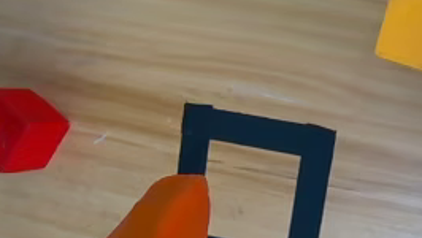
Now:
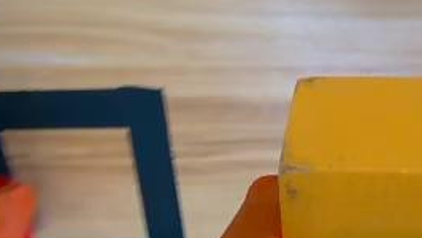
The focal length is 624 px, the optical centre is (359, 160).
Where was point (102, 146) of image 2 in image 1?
[277, 166]
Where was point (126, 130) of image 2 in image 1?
[298, 158]
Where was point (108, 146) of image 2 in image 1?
[281, 167]
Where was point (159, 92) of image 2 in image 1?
[334, 134]
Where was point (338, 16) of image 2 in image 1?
out of view
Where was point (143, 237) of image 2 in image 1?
out of view
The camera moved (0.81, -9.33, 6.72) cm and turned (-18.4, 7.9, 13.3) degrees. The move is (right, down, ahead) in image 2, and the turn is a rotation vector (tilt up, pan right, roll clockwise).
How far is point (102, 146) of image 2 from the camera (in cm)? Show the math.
In image 1: (277, 166)
Lens distortion: small
Without the rotation = (277, 166) rotated by (18.4, -7.9, -13.3) degrees = (161, -11)
Parallax in y = -11 - 146 = -157 px
Pixels from centre = -11 - 160 = -171 px
Depth = (focal length * move down - pixels from centre * move ahead) / parallax = (624 * (-9.33) - (-171) * 6.72) / (-157) = (-5821.92 - (-1149.12)) / (-157) = -4672.8 / (-157) = 29.8 cm
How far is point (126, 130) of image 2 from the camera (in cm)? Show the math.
In image 1: (298, 158)
Lens distortion: small
Without the rotation = (298, 158) rotated by (18.4, -7.9, -13.3) degrees = (181, -25)
Parallax in y = -25 - 130 = -155 px
Pixels from centre = -25 - 160 = -185 px
Depth = (focal length * move down - pixels from centre * move ahead) / parallax = (624 * (-9.33) - (-185) * 6.72) / (-155) = (-5821.92 - (-1243.2)) / (-155) = -4578.72 / (-155) = 29.5 cm
